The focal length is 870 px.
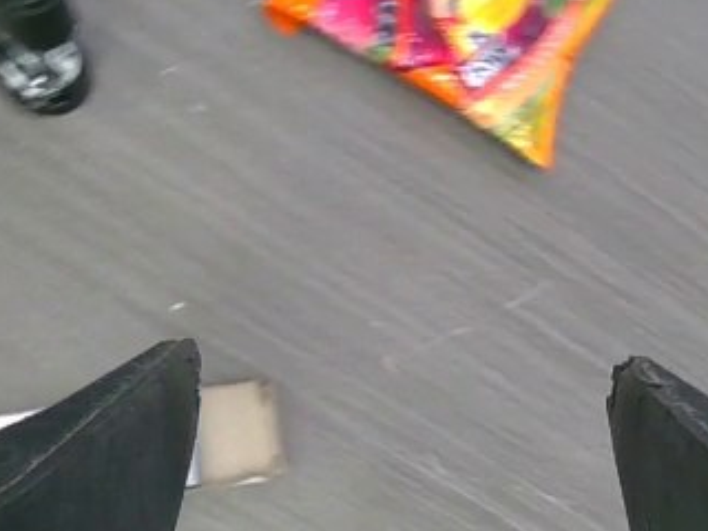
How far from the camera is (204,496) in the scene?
0.354 meters

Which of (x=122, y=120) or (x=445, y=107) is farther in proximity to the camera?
(x=445, y=107)

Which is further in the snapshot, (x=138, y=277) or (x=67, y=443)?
(x=138, y=277)

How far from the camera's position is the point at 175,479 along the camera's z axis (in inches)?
5.53

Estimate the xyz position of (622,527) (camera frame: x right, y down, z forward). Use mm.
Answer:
(127, 124, 401)

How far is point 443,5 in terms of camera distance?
414mm

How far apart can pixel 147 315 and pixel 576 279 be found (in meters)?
0.207

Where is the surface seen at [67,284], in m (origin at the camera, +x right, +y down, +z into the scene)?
(-0.116, 0.008, 0.360)

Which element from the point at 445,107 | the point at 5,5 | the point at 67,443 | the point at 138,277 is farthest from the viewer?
the point at 445,107

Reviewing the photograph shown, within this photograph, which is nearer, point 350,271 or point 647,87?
point 350,271

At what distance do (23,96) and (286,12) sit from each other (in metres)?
0.121

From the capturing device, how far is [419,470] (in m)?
0.381

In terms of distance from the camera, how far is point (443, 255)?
0.411m

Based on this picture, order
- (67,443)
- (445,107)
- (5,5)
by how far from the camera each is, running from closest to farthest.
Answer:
(67,443) < (5,5) < (445,107)

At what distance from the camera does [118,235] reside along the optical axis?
0.371m

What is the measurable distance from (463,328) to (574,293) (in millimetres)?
64

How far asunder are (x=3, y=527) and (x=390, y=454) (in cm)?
30.5

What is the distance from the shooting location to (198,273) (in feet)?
1.233

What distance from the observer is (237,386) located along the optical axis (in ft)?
1.202

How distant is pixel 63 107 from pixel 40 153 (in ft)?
0.072

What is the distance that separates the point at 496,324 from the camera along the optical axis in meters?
0.409

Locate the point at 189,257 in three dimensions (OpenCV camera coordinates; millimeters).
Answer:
(-70, -3, 377)

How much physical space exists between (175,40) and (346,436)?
19.4 centimetres
